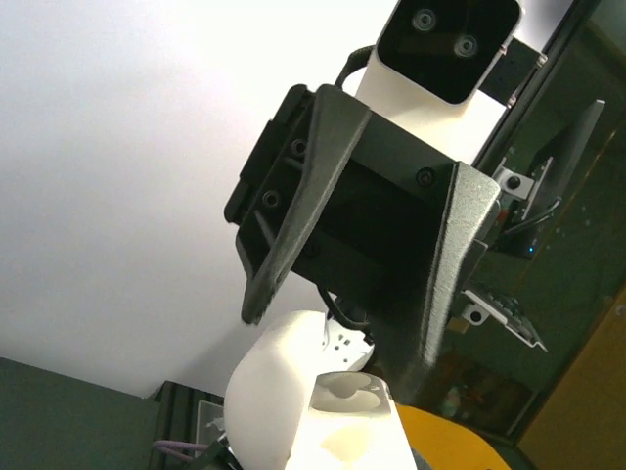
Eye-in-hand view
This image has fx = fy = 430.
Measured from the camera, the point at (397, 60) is 17 cm away.
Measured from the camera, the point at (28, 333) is 61 cm away.
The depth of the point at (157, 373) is 68 cm.
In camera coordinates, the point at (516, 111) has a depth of 70 cm.
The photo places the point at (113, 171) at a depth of 58 cm.
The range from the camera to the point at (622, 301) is 334 cm.
